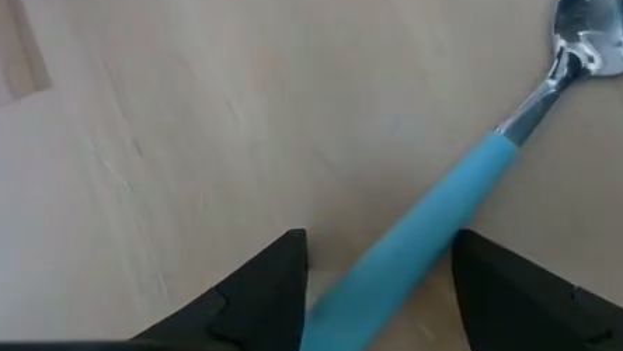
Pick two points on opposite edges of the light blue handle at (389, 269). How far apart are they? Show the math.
Actual size ≈ 1.2 cm
Endpoints: (368, 252), (413, 289)
Apparent size = √((413 - 368)² + (289 - 252)²) = 58 px
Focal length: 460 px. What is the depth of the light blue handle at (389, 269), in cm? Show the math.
Depth = focal length · actual size / apparent size = 460 · 1.2 / 58 = 9.5 cm
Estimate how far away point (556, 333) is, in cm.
6.5
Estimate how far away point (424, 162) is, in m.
0.095
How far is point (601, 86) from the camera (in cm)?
9.5
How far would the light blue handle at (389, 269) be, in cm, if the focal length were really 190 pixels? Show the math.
Depth = focal length · actual size / apparent size = 190 · 1.2 / 58 = 3.9 cm
